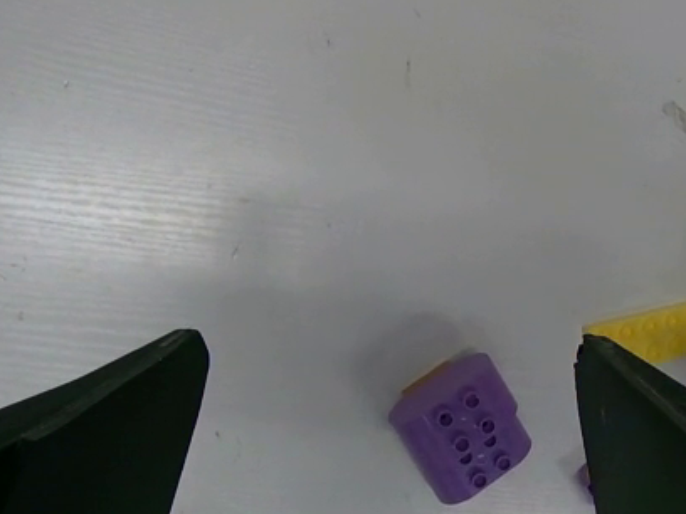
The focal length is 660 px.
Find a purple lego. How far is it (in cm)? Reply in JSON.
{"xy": [458, 424], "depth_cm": 32.9}
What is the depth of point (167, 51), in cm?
33.0
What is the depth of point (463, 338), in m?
0.377
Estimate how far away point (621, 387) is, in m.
0.113
